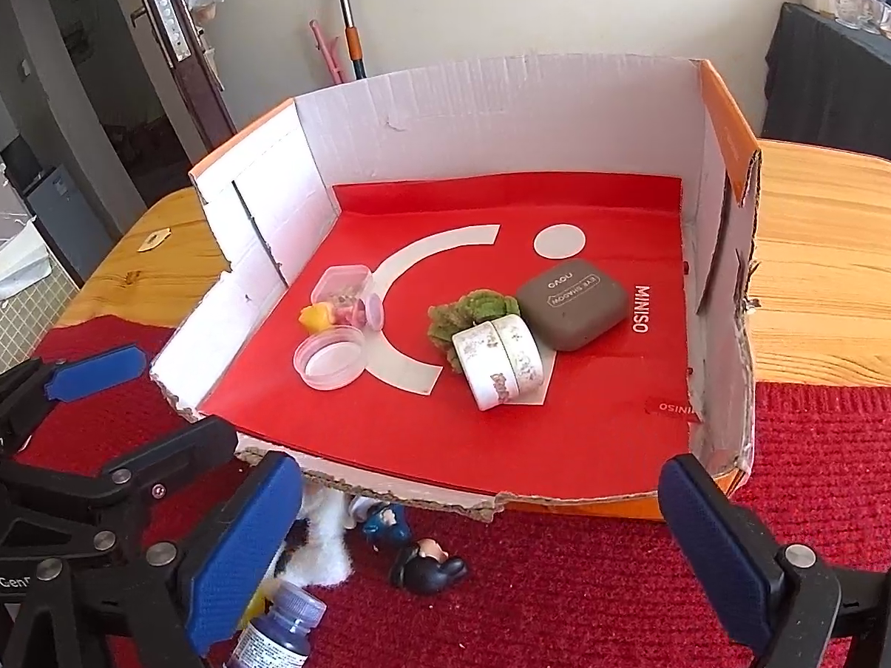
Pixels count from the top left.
If the wrist turned the camera away from the cardboard box @ (634, 149), would it be turning right or left? Answer: left
A tray lid slides in from the camera's right side. Which is hidden first: the dark figurine @ (425, 570) or the purple bottle @ (273, 650)? Answer: the dark figurine
Using column numbers that increase to the right, is the column of the purple bottle @ (273, 650) the smaller number compared with the dark figurine @ (425, 570)? Answer: yes
